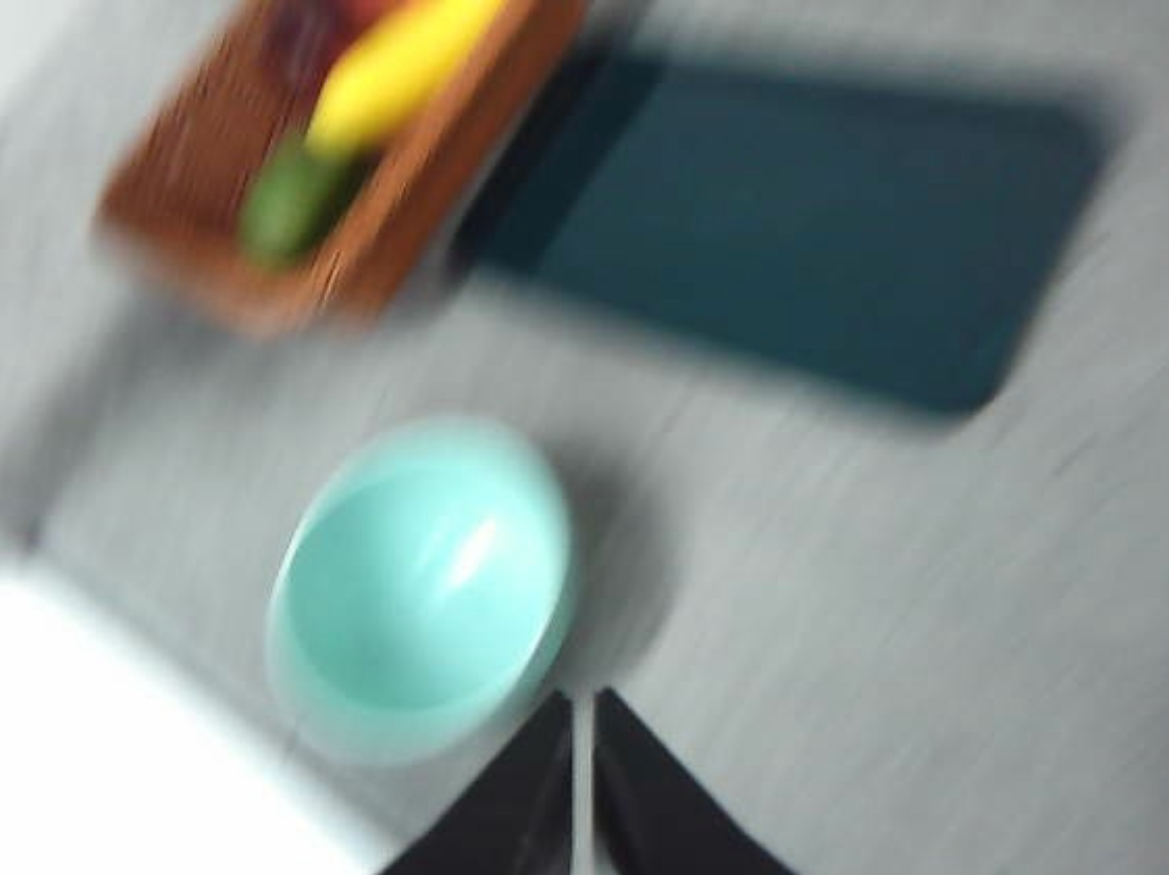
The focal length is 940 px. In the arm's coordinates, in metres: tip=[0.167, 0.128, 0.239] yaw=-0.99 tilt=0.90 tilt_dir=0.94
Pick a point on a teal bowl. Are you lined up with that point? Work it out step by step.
Teal bowl: at (427, 589)
Going straight down, the gripper lands at: (853, 864)
Error right in the image ≈ -0.163 m
Error up in the image ≈ 0.111 m
Image right, in the arm's axes = (cos(yaw), sin(yaw)) = (cos(-0.99), sin(-0.99)) = (0.549, -0.836)
Image up, in the arm's axes = (-sin(yaw), cos(yaw)) = (0.836, 0.549)
Move = error right * image right + error up * image up = -0.163 * (0.549, -0.836) + 0.111 * (0.836, 0.549) = (0.003, 0.197) m
Goal = tip + move = (0.167, 0.128) + (0.003, 0.197) = (0.170, 0.325) m
Distance to move = sqrt(0.003^2 + 0.197^2) = 0.197 m
Lined up (within 0.02 m)? 0.197 >= 0.02, so no
